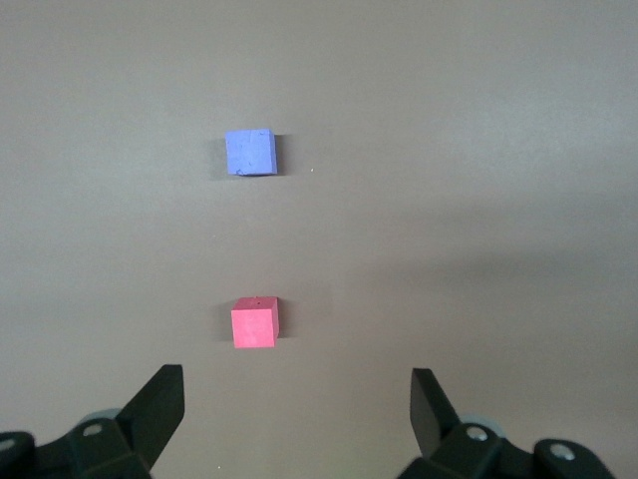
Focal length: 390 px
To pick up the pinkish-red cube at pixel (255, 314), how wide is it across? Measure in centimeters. 6.5 centimeters
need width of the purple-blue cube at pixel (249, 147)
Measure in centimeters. 6.4 centimeters
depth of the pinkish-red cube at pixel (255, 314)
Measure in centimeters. 56.4 centimeters
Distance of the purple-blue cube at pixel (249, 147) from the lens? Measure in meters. 0.528 meters
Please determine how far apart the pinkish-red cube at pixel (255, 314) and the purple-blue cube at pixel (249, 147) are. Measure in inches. 9.4 inches
